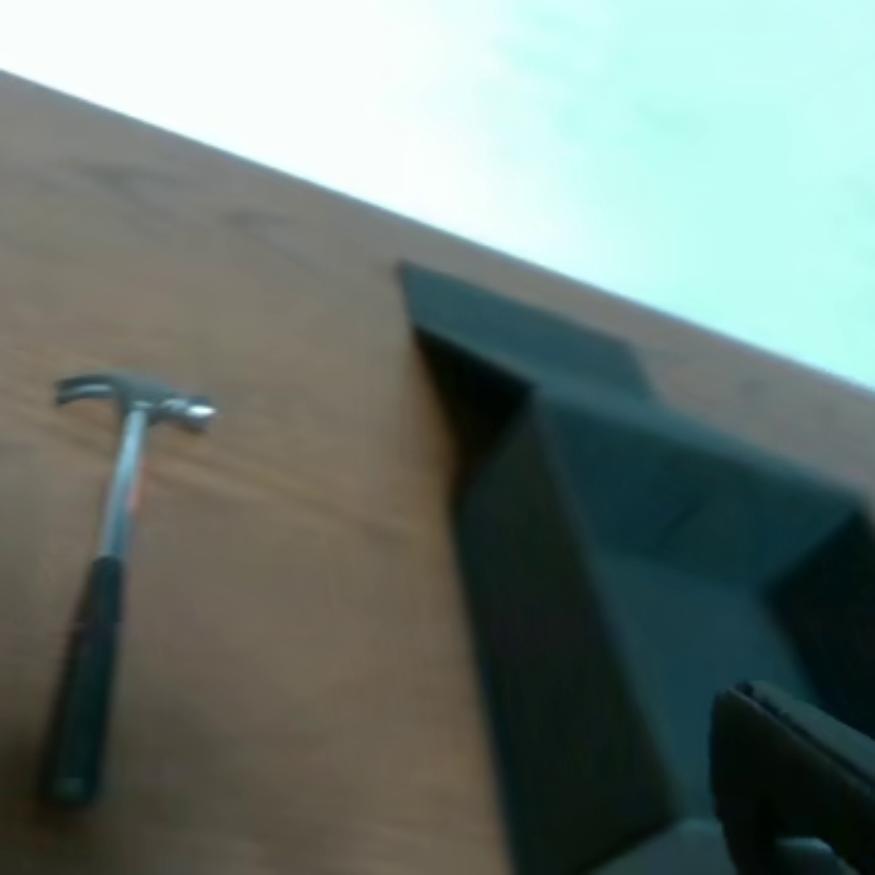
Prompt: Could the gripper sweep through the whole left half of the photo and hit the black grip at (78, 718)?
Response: yes

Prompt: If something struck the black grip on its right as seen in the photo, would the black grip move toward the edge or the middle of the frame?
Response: the edge

